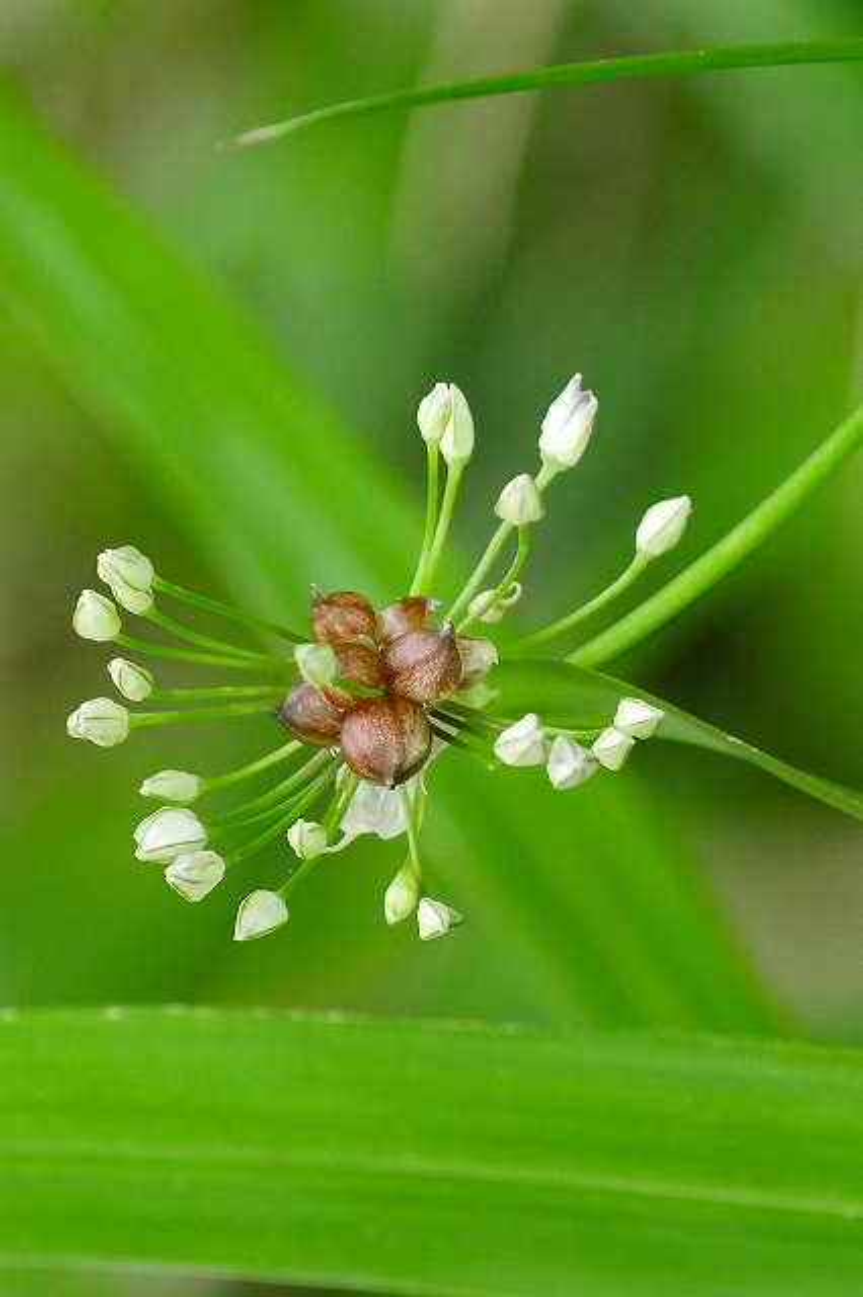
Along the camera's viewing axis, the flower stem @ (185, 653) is 124 mm out.
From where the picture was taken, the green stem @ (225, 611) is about 122 mm away.
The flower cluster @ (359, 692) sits 120 mm from the camera.
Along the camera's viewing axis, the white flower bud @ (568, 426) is 128 mm out.
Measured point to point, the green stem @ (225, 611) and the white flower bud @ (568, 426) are 22 mm apart.
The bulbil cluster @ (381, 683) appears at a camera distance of 122 mm.
